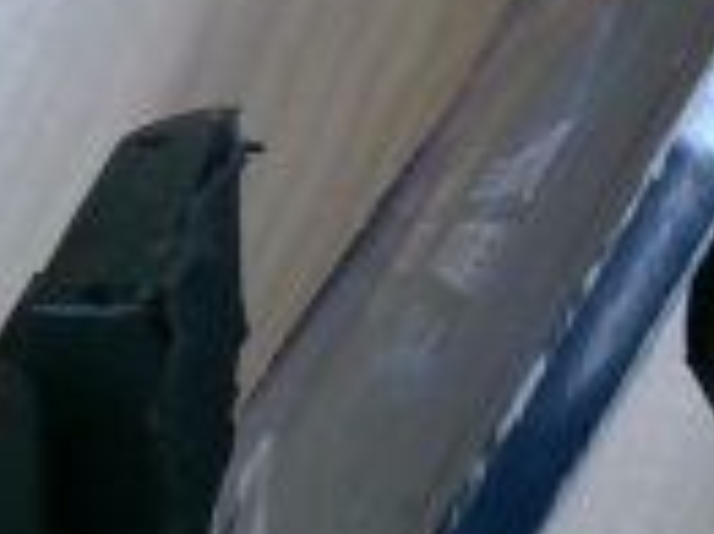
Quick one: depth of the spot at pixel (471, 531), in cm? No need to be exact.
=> 8
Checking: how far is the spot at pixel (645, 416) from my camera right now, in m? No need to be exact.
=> 0.28
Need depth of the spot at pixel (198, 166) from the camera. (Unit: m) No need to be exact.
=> 0.10
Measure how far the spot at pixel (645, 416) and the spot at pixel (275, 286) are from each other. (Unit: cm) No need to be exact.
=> 9
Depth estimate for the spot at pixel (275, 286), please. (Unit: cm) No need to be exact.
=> 28
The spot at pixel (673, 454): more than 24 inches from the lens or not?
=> No.
